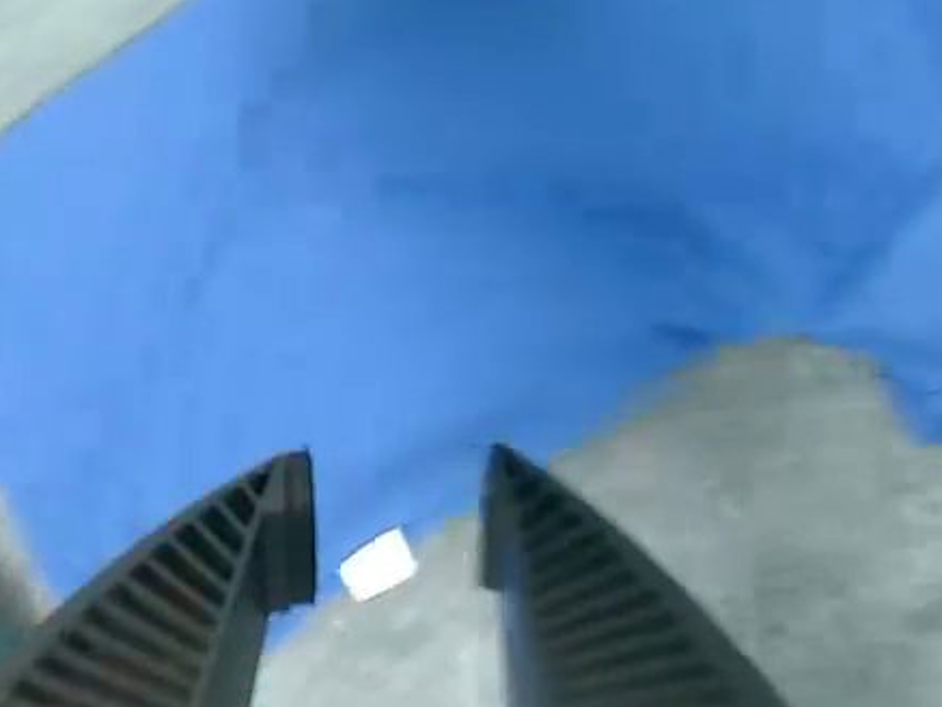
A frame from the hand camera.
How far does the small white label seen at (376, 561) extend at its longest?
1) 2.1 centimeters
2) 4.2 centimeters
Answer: 1) 2.1 centimeters
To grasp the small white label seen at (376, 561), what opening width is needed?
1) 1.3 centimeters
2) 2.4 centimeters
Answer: 1) 1.3 centimeters
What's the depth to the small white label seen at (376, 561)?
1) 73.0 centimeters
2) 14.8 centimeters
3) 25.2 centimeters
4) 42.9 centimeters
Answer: 3) 25.2 centimeters
